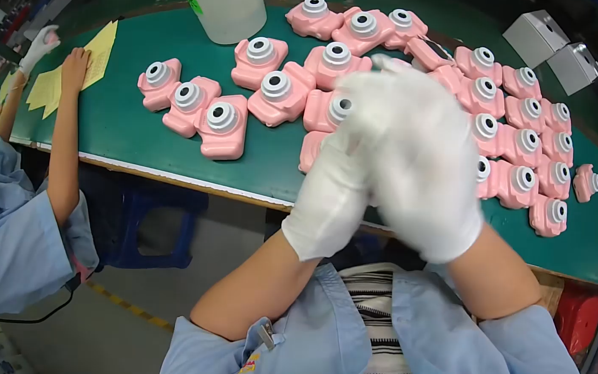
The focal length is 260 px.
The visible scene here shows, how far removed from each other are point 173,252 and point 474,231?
988mm

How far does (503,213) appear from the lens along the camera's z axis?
278 mm

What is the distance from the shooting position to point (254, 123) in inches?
12.47

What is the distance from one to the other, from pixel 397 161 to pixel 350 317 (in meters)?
0.17

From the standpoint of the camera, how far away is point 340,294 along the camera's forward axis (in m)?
0.27

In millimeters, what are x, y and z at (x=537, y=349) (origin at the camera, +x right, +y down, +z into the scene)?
(229, 151, 132)

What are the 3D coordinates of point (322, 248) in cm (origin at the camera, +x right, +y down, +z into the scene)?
(1.8, 5.0, 20.6)

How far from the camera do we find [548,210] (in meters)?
0.24

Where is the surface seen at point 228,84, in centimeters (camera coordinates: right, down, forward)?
(-9.7, -13.9, 32.6)

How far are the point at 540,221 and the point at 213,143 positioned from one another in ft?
1.49

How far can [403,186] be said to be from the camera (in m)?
0.14

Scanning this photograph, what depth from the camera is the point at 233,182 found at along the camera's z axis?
313mm

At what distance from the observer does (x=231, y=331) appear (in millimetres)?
246

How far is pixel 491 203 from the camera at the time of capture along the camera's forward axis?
281 millimetres

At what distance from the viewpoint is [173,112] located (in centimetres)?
30.7
